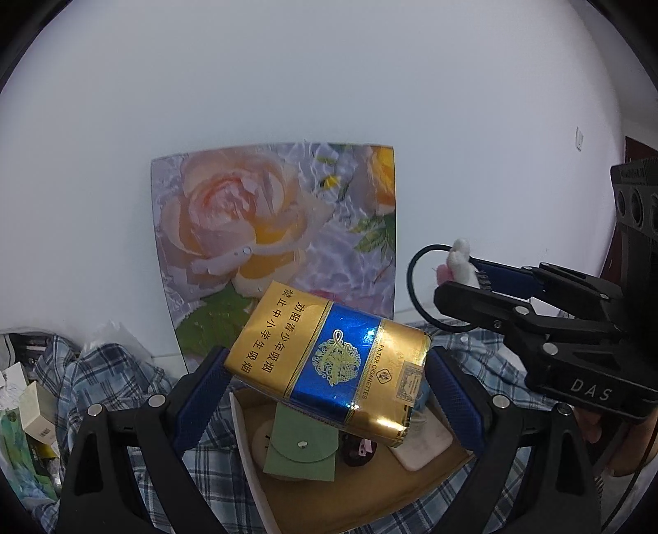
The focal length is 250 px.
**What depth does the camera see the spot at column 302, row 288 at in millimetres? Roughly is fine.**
303 millimeters

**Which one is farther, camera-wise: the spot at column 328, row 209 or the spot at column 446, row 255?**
the spot at column 446, row 255

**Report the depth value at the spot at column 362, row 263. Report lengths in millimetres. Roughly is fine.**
319 millimeters

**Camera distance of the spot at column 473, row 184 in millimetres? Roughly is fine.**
400 millimeters

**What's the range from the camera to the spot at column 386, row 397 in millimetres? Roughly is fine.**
97 millimeters

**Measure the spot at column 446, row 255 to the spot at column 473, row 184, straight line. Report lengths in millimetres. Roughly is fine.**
151 millimeters

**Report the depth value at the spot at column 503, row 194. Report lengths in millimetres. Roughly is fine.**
443 millimeters

